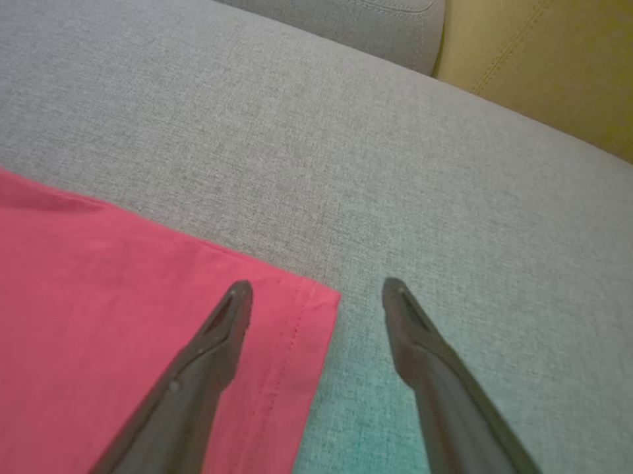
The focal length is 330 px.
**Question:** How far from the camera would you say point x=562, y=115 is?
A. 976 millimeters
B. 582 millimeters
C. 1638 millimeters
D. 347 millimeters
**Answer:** D.

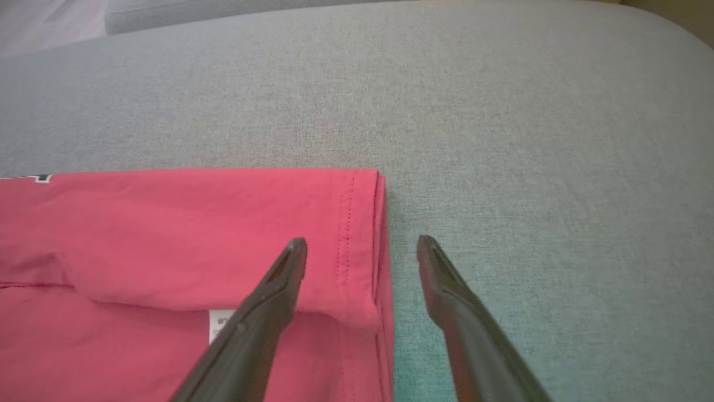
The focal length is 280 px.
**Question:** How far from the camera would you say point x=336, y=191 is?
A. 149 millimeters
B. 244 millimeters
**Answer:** A.

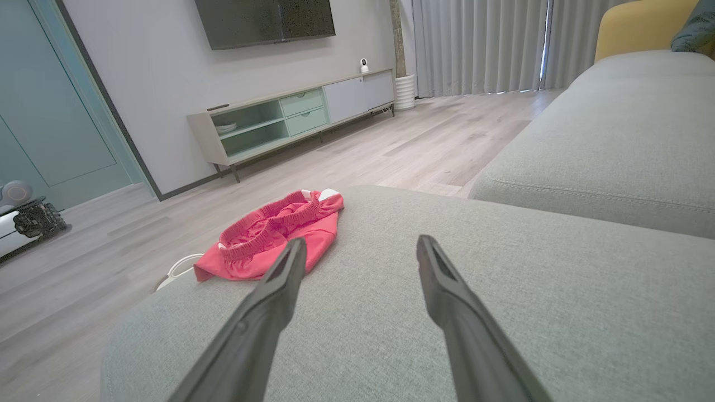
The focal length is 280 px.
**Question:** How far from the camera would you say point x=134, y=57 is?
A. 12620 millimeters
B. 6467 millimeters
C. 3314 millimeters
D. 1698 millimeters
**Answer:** D.

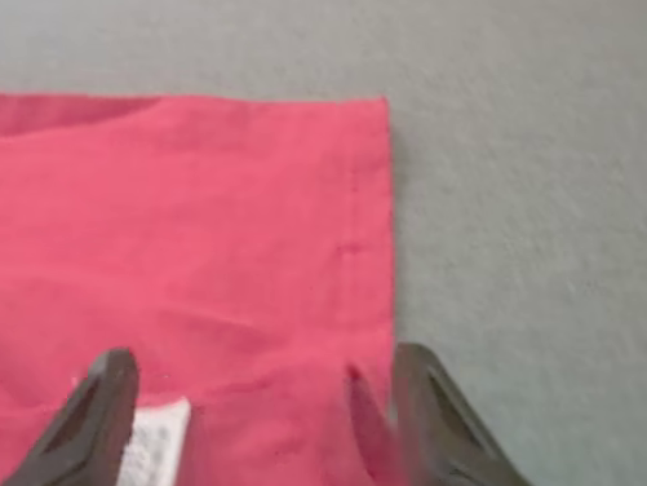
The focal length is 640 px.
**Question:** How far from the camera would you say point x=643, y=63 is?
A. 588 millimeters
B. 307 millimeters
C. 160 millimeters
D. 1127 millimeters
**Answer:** B.

